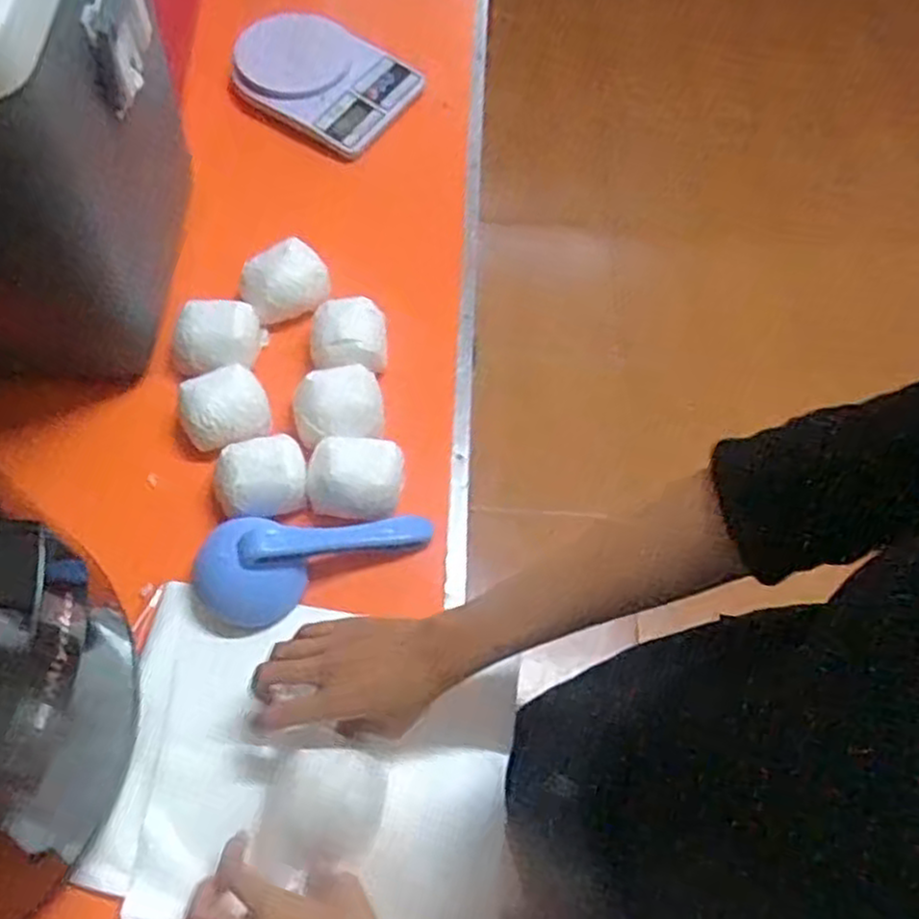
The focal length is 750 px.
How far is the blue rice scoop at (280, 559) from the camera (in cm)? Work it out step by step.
Opposite edges: (198, 550), (423, 548)
Actual span ≈ 18.9 cm
Span in the image = √((423 − 198)² + (550 − 548)²) = 225 px
Depth = focal length × actual span / span in the image = 750 × 18.9 / 225 = 63.0 cm
